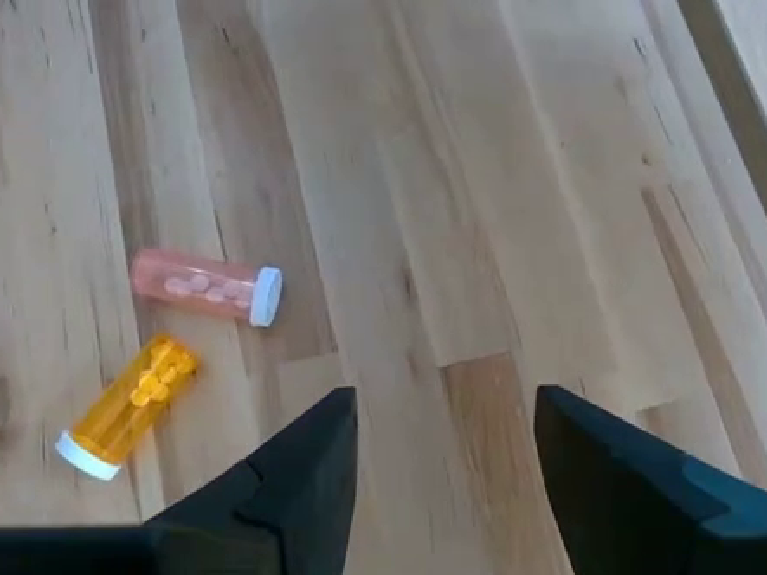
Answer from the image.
Query: Ignore everything else; how wide is the red-pink bottle @ [205, 286]? (in centimeters) A rough figure will do.
Result: 2
Query: length the red-pink bottle @ [205, 286] please
(in centimeters) A rough figure will do.
Result: 7
Query: Compute the depth of the orange bottle @ [127, 407] in camera coordinates. (in centimeters) A rough figure will do.
Result: 24
Query: Roughly how far is the orange bottle @ [127, 407] from the red-pink bottle @ [205, 286] in the actual scene? (in centimeters) A rough figure will do.
Result: 6
